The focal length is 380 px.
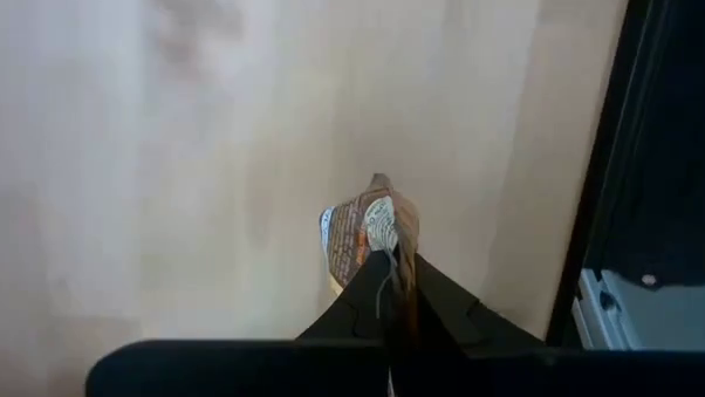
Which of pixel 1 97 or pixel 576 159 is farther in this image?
pixel 576 159

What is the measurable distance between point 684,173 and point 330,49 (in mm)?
209

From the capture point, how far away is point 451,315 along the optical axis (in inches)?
2.67

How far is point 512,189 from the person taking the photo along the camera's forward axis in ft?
0.68

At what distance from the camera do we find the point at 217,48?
0.18m

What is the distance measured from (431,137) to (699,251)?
0.598 feet

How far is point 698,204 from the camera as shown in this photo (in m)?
0.22

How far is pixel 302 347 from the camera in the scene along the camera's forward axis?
0.04 meters

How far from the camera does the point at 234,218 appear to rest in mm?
196

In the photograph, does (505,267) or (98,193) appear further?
(505,267)

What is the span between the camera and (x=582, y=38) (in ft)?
0.64

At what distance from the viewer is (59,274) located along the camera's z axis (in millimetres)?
193

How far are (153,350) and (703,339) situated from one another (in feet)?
1.08

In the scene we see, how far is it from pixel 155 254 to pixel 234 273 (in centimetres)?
4.2

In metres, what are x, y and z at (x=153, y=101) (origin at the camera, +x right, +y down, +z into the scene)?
(-0.094, -0.046, 0.180)

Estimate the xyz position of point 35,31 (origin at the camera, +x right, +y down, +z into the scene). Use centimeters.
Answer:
(-14.2, -7.5, 16.9)
